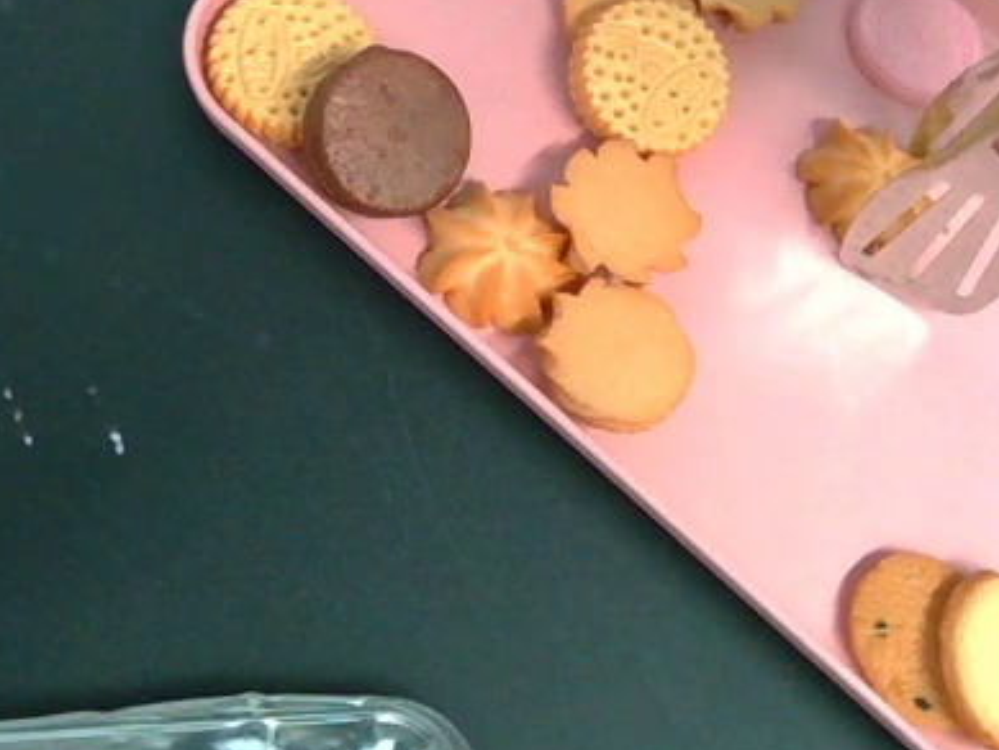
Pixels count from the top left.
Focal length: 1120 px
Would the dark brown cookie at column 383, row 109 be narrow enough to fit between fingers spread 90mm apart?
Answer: Yes.
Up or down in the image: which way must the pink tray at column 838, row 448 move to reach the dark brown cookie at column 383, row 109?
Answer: Up.
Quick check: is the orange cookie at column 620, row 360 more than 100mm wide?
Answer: No.
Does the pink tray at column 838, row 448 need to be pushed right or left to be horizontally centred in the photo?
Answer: Left.
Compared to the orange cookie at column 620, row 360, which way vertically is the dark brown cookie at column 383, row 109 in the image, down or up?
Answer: Up.
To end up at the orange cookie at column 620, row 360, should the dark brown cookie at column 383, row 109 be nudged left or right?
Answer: Right.
